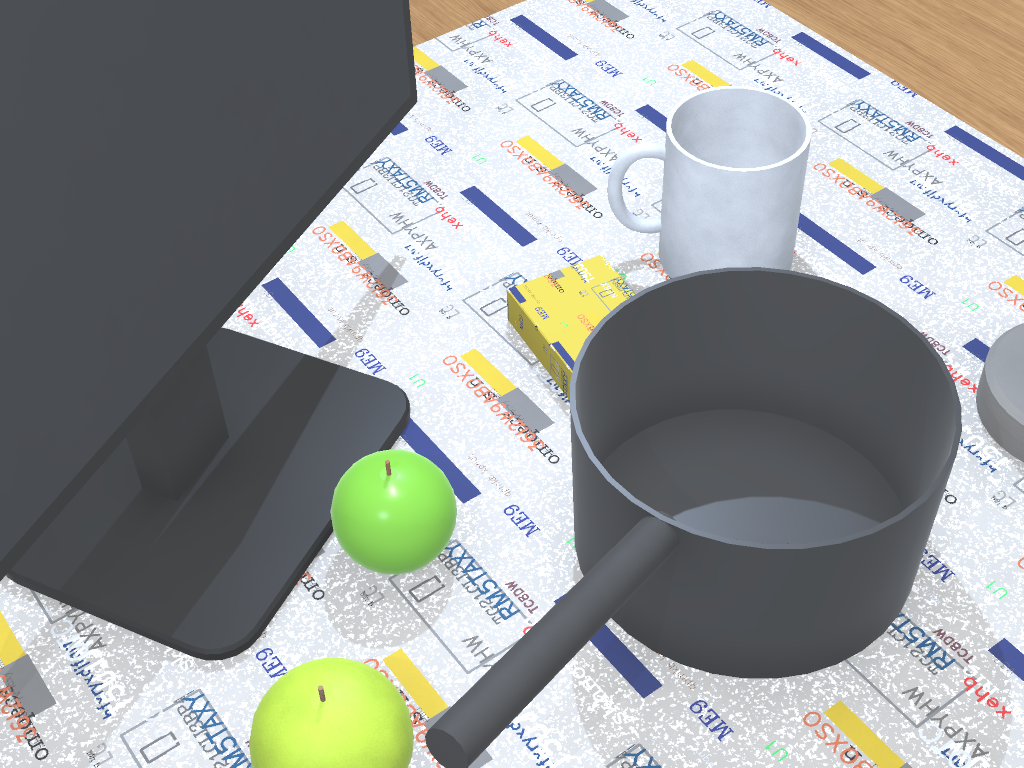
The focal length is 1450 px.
Is the pot at (743, 457) at less than 40 centimeters from the camera? (Y/N)
Answer: N
Find the distance between the monitor at (144, 271) and the camera. [centimeters] Tell me briefly.
Answer: 72.7 centimeters from the camera.
Figure out whether the mug at (721, 197) or the point at (918, 671) is nearer the camera. Tell me briefly.
Answer: The point at (918, 671), it seems.
